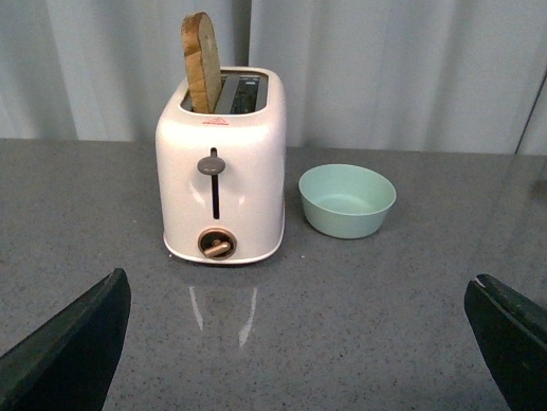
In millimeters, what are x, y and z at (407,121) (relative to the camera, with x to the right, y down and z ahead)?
(228, -143, 723)

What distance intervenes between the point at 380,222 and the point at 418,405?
0.728 feet

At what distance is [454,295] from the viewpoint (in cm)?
44.6

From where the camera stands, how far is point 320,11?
0.62 meters

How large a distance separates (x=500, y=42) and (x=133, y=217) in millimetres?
594

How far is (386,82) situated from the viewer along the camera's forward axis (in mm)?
679

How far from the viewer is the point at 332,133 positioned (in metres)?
0.74

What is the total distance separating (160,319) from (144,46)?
1.480 ft

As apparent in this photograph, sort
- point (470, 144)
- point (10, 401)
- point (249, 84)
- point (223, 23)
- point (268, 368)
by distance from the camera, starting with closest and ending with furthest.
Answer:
point (10, 401) → point (268, 368) → point (249, 84) → point (223, 23) → point (470, 144)

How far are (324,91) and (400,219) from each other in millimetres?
257

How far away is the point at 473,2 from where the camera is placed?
61.2 cm

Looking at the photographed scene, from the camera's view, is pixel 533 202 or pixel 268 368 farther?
pixel 533 202

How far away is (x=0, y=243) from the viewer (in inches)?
19.05

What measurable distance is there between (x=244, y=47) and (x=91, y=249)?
0.37 m

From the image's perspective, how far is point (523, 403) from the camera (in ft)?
0.28

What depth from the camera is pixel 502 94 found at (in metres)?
0.69

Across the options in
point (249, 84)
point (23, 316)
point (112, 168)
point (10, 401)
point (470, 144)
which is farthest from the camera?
point (470, 144)

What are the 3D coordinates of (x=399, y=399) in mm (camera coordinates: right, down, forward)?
(100, 154, 340)

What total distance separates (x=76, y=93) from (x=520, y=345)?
72.7cm

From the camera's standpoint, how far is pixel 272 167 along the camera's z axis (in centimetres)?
40.1

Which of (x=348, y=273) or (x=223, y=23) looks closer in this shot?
(x=348, y=273)

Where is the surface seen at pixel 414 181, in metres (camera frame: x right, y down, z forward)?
(0.215, -0.037, 0.655)

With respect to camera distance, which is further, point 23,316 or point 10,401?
point 23,316
